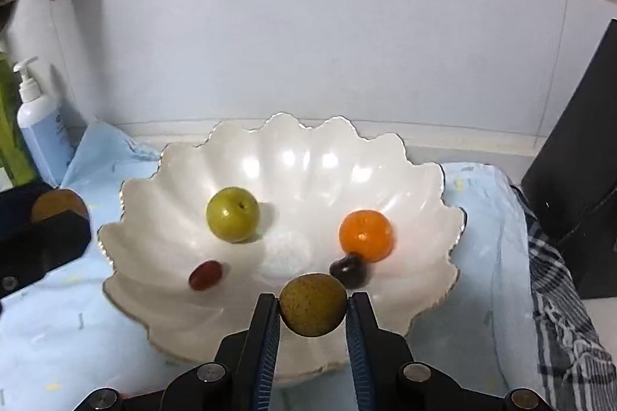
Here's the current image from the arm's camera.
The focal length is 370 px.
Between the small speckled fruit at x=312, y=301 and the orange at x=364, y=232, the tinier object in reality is the small speckled fruit.
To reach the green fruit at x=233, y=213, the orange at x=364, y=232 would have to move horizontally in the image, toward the left.
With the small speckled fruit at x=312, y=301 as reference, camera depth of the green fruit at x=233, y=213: farther.
